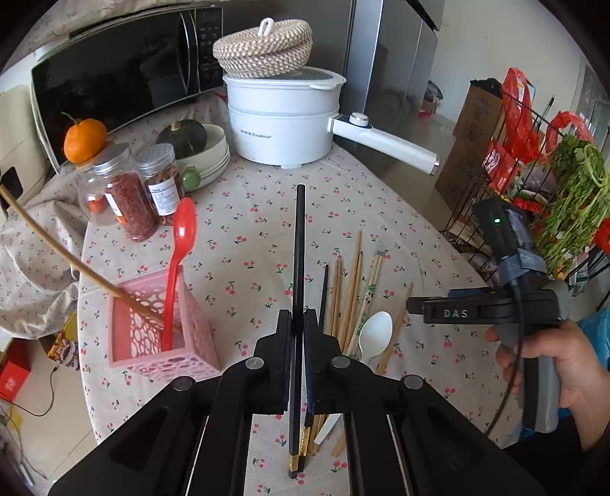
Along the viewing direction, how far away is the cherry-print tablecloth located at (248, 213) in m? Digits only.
0.362
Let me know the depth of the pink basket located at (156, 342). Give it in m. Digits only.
0.209
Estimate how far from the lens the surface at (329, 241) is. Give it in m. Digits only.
0.338
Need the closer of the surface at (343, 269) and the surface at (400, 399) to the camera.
surface at (400, 399)
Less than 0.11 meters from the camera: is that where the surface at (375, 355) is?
no
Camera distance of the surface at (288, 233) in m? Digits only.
0.343
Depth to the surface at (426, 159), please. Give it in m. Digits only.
0.337
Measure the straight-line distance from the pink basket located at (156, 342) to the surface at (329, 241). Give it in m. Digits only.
0.264
